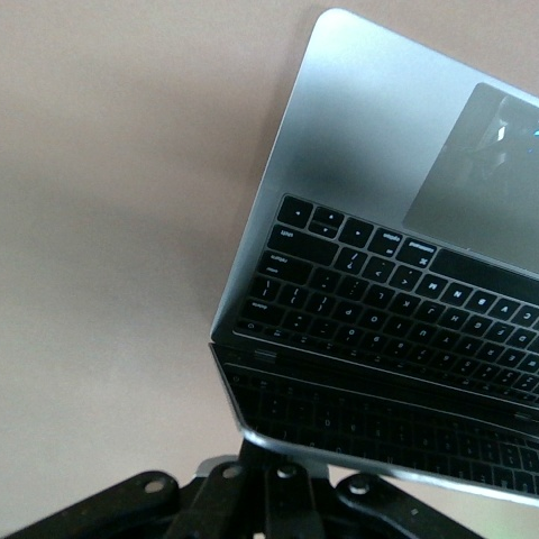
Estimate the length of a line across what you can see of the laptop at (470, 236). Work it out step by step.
Physical span ≈ 19.2 cm
Edges: (421, 480), (502, 82)
Span in pixels = sqrt((502 - 421)^2 + (480 - 82)^2) = 406 px
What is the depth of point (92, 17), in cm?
19.6
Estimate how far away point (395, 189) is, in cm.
24.1
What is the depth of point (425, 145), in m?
0.23
